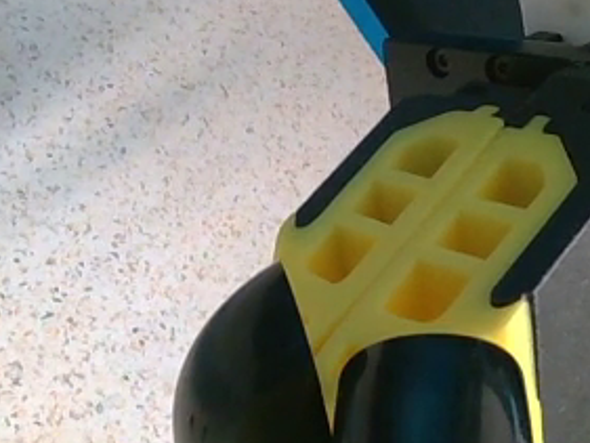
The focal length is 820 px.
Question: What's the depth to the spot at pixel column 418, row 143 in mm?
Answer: 141 mm

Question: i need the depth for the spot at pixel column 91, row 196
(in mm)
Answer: 353 mm

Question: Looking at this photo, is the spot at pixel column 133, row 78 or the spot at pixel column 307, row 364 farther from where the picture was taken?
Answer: the spot at pixel column 133, row 78

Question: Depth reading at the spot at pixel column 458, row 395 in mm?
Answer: 75 mm

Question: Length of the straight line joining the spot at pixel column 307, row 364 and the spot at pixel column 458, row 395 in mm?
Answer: 22 mm

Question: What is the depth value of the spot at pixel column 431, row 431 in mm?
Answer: 73 mm

